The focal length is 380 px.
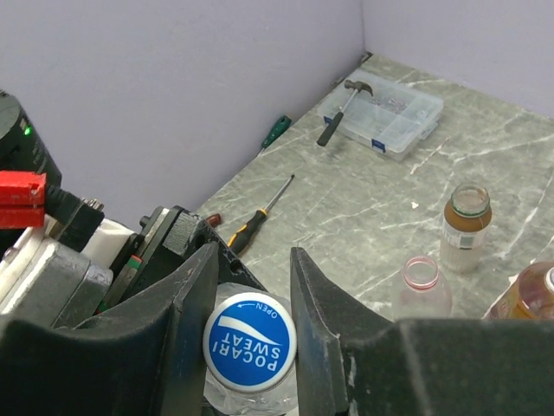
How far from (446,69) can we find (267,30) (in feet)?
1.183

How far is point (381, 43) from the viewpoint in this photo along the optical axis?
0.838 m

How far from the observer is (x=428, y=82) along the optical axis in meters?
0.766

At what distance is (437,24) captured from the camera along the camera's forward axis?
697mm

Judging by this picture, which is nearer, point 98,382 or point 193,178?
point 98,382

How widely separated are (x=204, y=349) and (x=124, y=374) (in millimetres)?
58

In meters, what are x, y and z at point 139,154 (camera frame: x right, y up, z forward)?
(-0.242, 0.093, 0.653)

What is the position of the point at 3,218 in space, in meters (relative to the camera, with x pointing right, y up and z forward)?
(-0.088, -0.003, 0.118)

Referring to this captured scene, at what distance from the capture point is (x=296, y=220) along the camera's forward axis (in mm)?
685

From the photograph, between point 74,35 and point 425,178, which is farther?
point 425,178

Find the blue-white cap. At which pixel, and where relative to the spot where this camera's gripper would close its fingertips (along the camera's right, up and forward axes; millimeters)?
(249,342), offset (1, -22, -38)

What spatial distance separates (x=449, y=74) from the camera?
748 mm

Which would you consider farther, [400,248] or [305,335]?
[400,248]

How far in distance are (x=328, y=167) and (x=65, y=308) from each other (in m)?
0.641

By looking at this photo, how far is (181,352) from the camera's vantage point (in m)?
0.091

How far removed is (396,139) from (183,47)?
396 millimetres

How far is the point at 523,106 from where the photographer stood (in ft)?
2.195

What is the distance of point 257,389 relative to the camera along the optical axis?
107mm
